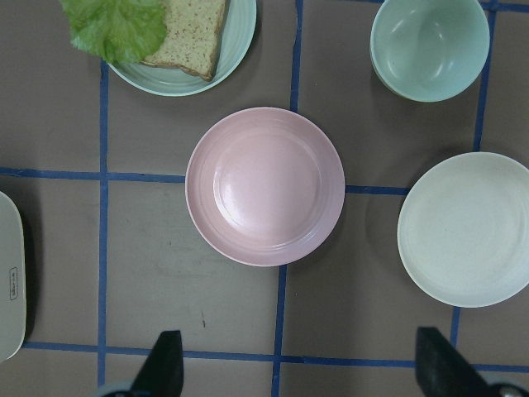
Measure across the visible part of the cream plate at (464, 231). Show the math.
Physical size ≈ 19.6 cm
Endpoints: (463, 154), (463, 306)
Apparent size = 306 − 154 = 152 px
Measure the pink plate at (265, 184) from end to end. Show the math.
Physical size ≈ 19.9 cm
Endpoints: (185, 186), (344, 186)
Apparent size = 344 − 185 = 159 px
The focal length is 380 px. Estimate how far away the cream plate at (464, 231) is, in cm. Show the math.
Distance from the camera = focal length × physical size / apparent size = 380 × 19.6 / 152 = 49.0 cm
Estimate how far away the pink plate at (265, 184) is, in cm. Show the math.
Distance from the camera = focal length × physical size / apparent size = 380 × 19.9 / 159 = 47.6 cm
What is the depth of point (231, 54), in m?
0.474
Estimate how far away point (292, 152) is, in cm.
49.4
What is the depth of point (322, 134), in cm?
47.2
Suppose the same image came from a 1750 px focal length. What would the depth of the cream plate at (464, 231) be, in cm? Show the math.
Distance from the camera = focal length × physical size / apparent size = 1750 × 19.6 / 152 = 225.7 cm
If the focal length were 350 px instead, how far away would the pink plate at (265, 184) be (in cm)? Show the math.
Distance from the camera = focal length × physical size / apparent size = 350 × 19.9 / 159 = 43.8 cm
